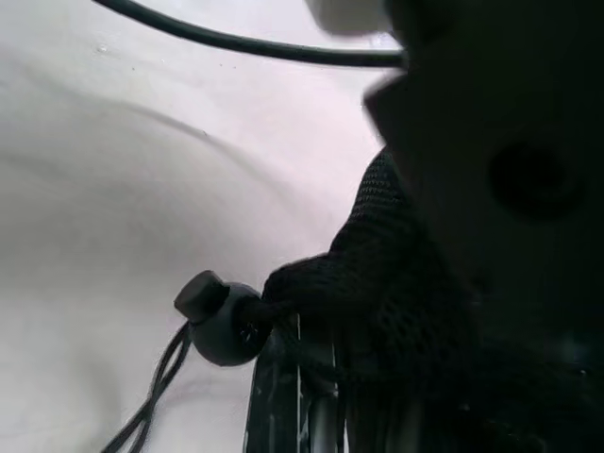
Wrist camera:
- distance from camera to point (144, 278)? Use centimetres.
- 14.5cm
- Depth of point (276, 415) from the viewer? Use centimetres.
- 6.5cm
- How far does point (141, 211) lie from the point of view of this shot? Use centimetres.
- 15.8cm
- How far off is point (439, 336) from whoever took this picture? Use centimetres.
- 6.2cm
- In the actual world, point (141, 211) is how far from point (144, 278)? Use centimetres.
- 3.0cm
- How far is point (585, 341) to point (408, 383)? Use centimetres.
- 2.7cm
- Range to point (585, 341)? Use centimetres.
- 4.6cm
